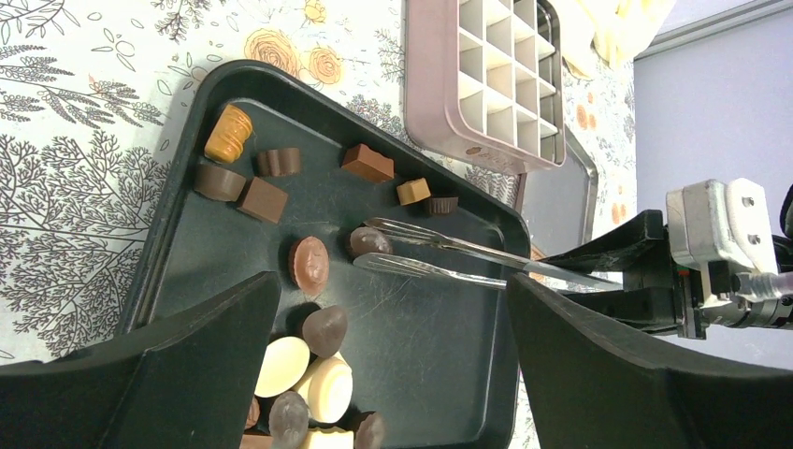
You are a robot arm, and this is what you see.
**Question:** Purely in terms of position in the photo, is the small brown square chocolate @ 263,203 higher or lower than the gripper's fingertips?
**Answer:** Higher.

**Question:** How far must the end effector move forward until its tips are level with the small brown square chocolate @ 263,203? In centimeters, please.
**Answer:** Roughly 8.0 centimeters.

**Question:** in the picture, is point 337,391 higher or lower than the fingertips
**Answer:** Lower.

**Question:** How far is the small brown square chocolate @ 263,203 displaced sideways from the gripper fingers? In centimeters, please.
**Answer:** Left: 7.7 centimeters.

